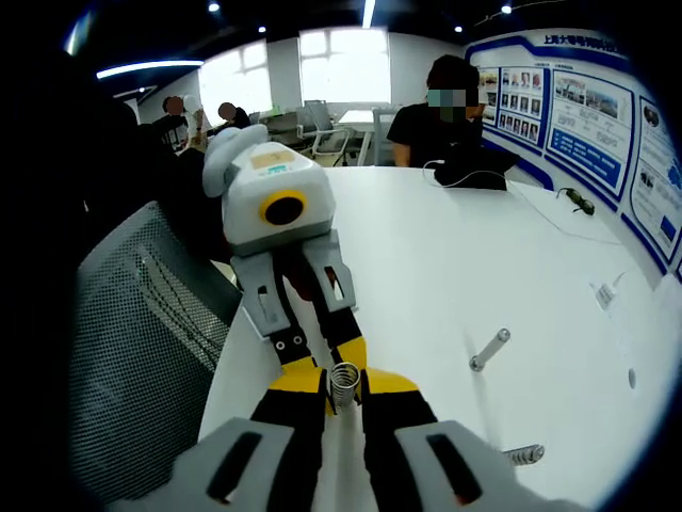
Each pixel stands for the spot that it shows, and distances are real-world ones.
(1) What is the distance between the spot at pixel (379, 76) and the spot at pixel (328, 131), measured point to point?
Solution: 277.8 cm
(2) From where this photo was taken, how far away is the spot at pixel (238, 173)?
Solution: 11.0 cm
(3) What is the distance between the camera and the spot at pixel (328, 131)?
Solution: 178.2 cm
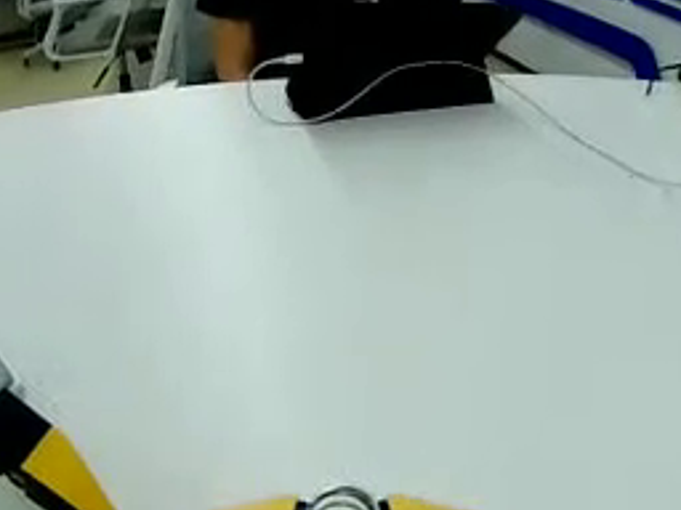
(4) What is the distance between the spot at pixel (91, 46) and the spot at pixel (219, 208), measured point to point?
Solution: 181.7 cm
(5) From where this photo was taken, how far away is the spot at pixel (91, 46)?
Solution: 182.6 cm
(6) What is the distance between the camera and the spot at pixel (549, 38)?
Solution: 301.4 cm
